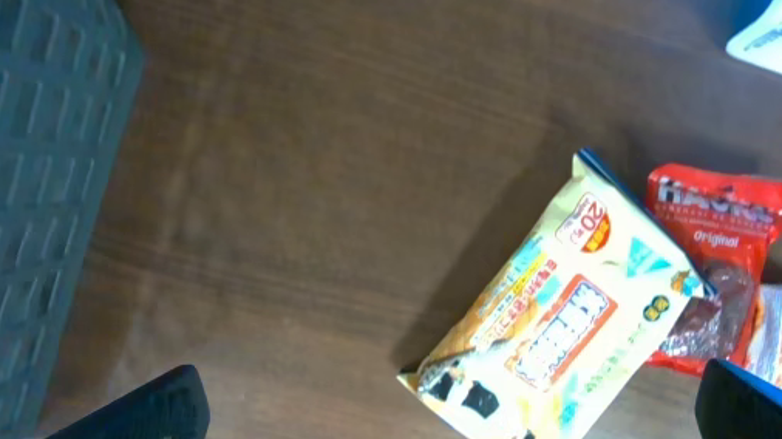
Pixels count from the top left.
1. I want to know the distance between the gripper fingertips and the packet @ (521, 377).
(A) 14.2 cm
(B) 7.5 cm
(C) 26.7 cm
(C) 26.7 cm
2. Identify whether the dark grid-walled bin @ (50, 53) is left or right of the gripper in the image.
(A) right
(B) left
(B) left
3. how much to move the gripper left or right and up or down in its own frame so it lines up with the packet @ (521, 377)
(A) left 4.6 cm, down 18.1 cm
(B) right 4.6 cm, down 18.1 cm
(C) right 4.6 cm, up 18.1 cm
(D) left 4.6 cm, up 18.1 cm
(B) right 4.6 cm, down 18.1 cm
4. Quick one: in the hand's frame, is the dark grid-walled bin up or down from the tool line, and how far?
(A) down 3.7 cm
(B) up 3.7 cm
(B) up 3.7 cm
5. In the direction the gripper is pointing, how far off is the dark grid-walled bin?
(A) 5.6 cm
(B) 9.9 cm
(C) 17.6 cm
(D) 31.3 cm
(C) 17.6 cm
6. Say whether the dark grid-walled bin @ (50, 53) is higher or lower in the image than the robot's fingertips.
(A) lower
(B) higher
(B) higher
